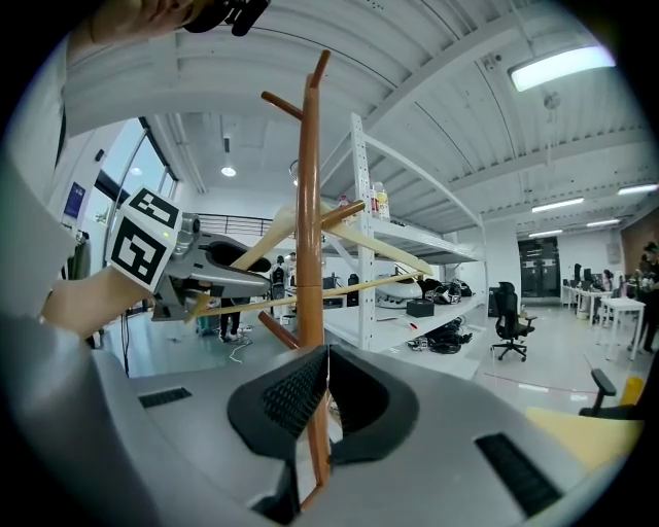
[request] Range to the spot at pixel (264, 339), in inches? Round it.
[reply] about 97 inches
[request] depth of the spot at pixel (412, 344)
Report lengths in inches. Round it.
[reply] about 44 inches
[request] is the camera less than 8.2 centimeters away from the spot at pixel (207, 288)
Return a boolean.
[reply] false
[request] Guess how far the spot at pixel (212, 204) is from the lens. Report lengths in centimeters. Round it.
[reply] about 448 centimeters
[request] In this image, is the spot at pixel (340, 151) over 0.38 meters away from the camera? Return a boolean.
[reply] true
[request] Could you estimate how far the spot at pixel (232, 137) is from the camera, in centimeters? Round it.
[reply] about 290 centimeters
